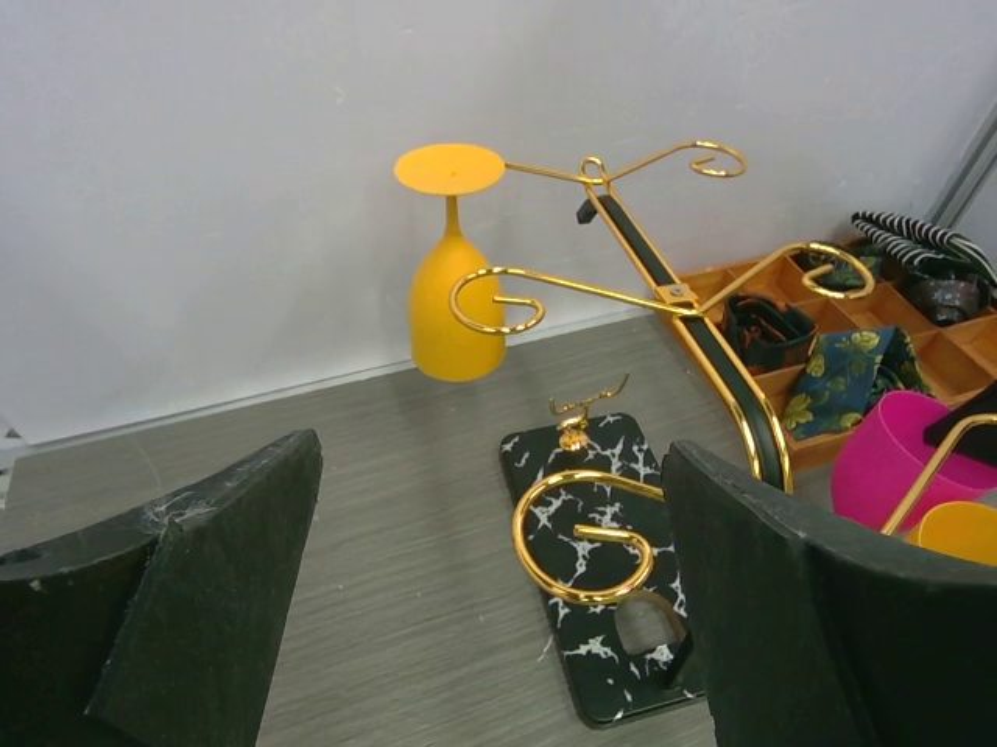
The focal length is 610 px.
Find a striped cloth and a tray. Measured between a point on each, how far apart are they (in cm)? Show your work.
Striped cloth: pixel (932, 249), depth ≈ 68.4 cm
Tray: pixel (957, 357), depth ≈ 64.9 cm
Gap in the image plane ≈ 12.3 cm
Depth gap = 68.4 − 64.9 = 3.5 cm
Total distance = √(gap in the image plane² + depth gap²) = √(12.3² + 3.5²) = 12.8 cm
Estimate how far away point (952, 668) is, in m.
0.057
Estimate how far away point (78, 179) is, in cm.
46.3
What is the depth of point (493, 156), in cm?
42.8
